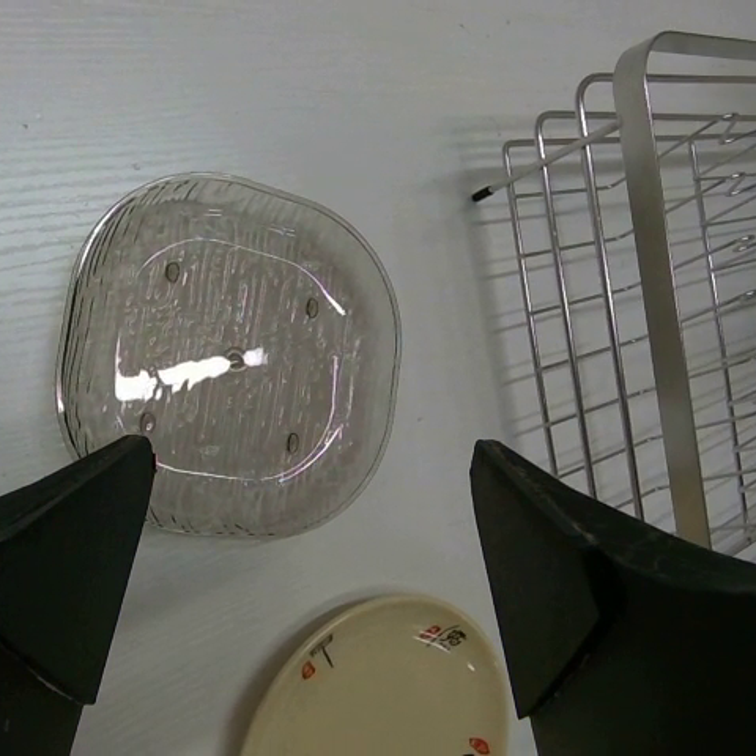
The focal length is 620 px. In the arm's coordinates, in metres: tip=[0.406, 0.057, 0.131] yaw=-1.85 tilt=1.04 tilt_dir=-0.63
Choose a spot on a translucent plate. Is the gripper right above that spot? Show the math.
Translucent plate: at (232, 355)
Spot straight below the gripper: (171, 440)
Gap right in the image ≈ 0.025 m
Gap up in the image ≈ 0.035 m
Image right, in the arm's axes = (cos(yaw), sin(yaw)) = (cos(-1.85), sin(-1.85)) = (-0.276, -0.961)
Image up, in the arm's axes = (-sin(yaw), cos(yaw)) = (0.961, -0.276)
Move = gap right * image right + gap up * image up = 0.025 * (-0.276, -0.961) + 0.035 * (0.961, -0.276) = (0.027, -0.034) m
Goal = tip + move = (0.406, 0.057) + (0.027, -0.034) = (0.433, 0.023) m
Distance to move = sqrt(0.027^2 + (-0.034)^2) = 0.043 m
Lined up (within 0.02 m)? 0.043 >= 0.02, so no
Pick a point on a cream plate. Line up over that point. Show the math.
Cream plate: at (381, 685)
Spot straight below the gripper: (171, 440)
Gap right in the image ≈ 0.104 m
Gap up in the image ≈ -0.121 m
Image right, in the arm's axes = (cos(yaw), sin(yaw)) = (cos(-1.85), sin(-1.85)) = (-0.276, -0.961)
Image up, in the arm's axes = (-sin(yaw), cos(yaw)) = (0.961, -0.276)
Move = gap right * image right + gap up * image up = 0.104 * (-0.276, -0.961) + (-0.121) * (0.961, -0.276) = (-0.145, -0.067) m
Goal = tip + move = (0.406, 0.057) + (-0.145, -0.067) = (0.261, -0.010) m
Distance to move = sqrt((-0.145)^2 + (-0.067)^2) = 0.160 m
Lined up before moving (within 0.02 m)? 0.160 >= 0.02, so no
